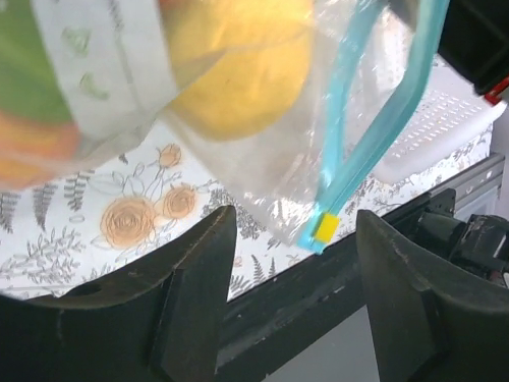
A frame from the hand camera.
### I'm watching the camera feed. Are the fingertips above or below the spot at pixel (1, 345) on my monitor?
Above

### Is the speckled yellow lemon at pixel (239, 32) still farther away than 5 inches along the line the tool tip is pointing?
No

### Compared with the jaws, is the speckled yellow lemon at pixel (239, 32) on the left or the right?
Left

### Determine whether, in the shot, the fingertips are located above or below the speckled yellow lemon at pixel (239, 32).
Below

